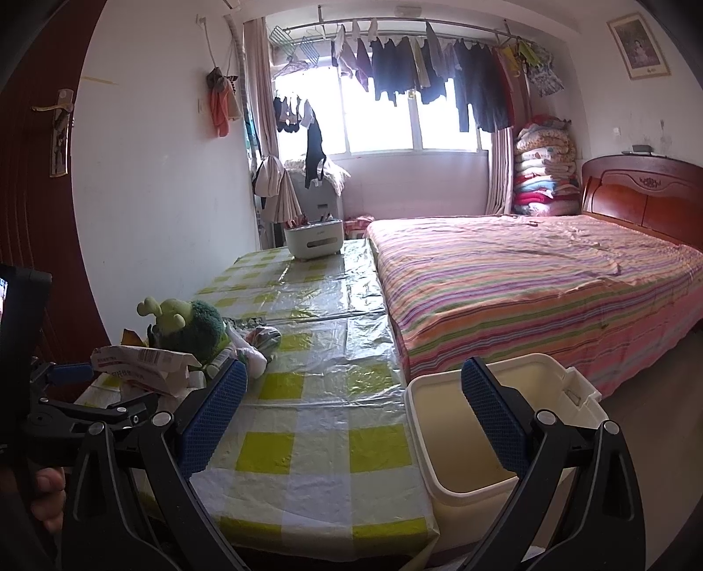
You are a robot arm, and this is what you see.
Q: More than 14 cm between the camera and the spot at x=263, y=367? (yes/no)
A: Yes
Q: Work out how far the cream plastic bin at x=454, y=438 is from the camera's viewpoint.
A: 30.1 cm
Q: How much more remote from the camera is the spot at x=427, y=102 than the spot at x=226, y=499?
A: 190.4 cm
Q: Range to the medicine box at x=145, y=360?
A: 22.6 cm
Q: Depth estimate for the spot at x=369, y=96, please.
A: 237.6 cm
